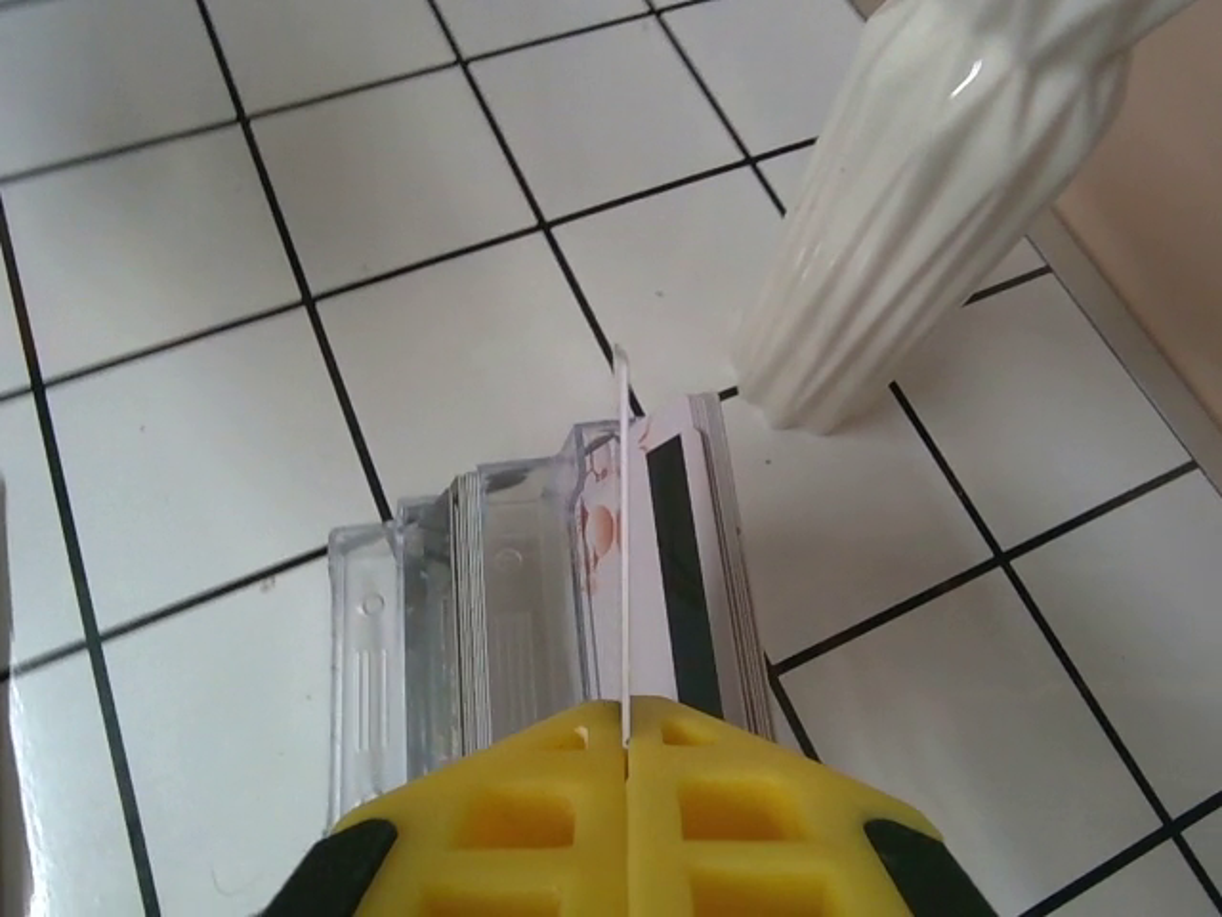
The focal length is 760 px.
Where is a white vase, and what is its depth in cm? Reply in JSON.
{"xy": [974, 106], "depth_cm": 15.0}
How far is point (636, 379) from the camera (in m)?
0.29
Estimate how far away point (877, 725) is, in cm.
25.2
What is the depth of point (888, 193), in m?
0.17
